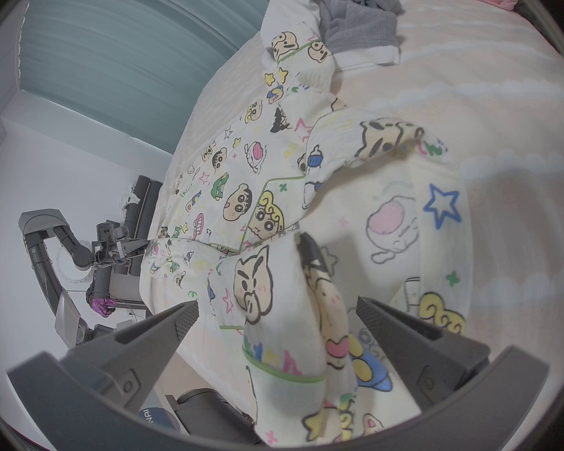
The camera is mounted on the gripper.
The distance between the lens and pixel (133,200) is 60.5 inches.
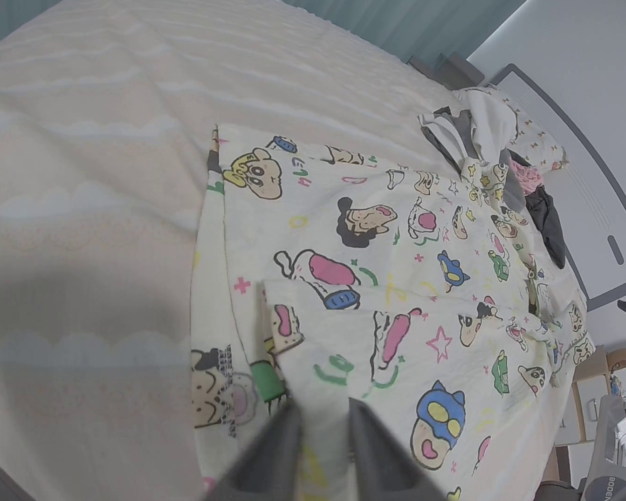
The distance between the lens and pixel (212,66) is 8.9 inches.
